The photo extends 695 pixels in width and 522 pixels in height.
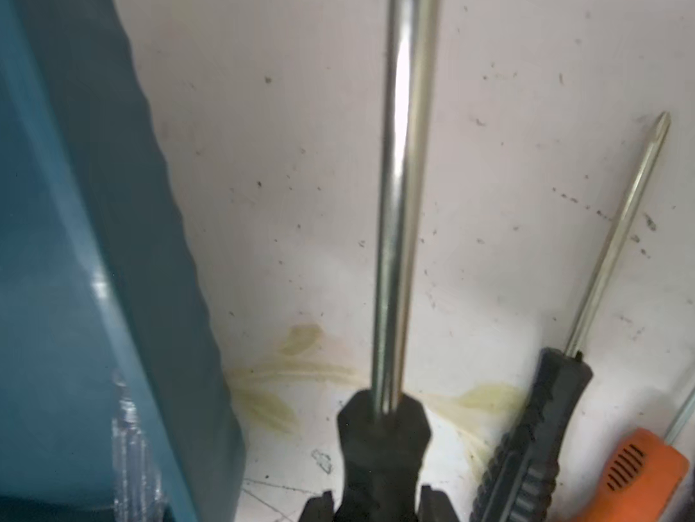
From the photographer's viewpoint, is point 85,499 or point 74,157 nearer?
point 74,157

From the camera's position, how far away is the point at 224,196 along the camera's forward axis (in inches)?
6.77

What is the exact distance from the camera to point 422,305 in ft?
0.493

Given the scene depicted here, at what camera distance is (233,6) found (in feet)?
0.548

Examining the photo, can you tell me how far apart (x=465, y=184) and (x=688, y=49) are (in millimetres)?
72

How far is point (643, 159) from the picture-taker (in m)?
0.126

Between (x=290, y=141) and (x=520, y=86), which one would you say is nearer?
(x=520, y=86)

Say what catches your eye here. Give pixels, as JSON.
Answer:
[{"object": "black-handled screwdriver", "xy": [390, 294]}]

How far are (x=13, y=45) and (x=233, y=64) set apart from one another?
110mm

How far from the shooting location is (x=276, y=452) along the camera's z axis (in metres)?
0.172

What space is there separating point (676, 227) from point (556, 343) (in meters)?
0.048

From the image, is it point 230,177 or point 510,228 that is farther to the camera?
point 230,177

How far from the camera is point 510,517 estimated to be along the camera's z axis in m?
0.127

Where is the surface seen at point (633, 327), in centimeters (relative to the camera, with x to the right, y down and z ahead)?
(9.0, 1.9, 13.0)

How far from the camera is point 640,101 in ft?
0.416

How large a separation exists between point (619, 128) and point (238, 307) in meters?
0.145

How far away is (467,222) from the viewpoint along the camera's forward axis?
0.472ft

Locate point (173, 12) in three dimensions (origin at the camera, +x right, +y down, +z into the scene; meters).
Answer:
(-0.068, -0.091, 0.176)
